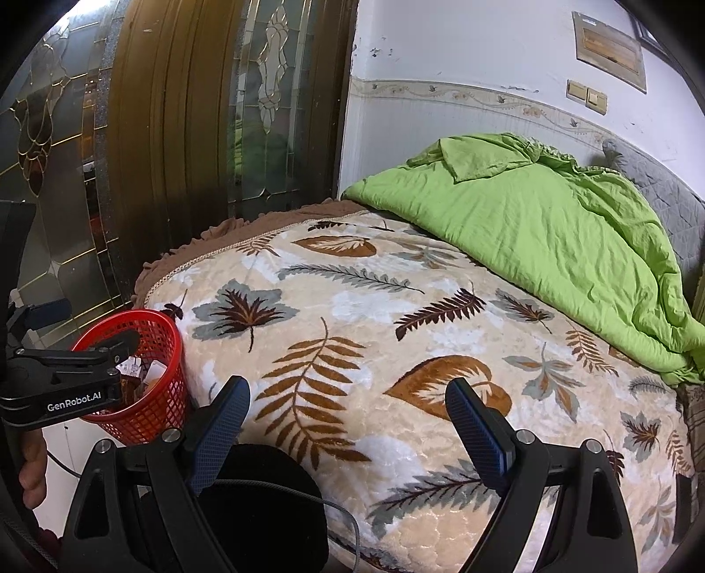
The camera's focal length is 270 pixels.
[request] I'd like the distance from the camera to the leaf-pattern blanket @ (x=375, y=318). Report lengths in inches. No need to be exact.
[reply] Roughly 15 inches from the viewpoint.
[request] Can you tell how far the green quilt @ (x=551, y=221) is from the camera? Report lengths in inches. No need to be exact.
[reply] 21 inches from the camera.
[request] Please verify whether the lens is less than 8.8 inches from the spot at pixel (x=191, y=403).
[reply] No
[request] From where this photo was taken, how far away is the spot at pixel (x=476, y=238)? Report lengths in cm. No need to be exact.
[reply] I'd estimate 61 centimeters.
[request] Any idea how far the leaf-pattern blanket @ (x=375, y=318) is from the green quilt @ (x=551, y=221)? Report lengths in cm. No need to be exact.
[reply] Close to 58 centimeters.
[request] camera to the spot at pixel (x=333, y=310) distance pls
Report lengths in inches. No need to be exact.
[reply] Estimated at 15 inches.
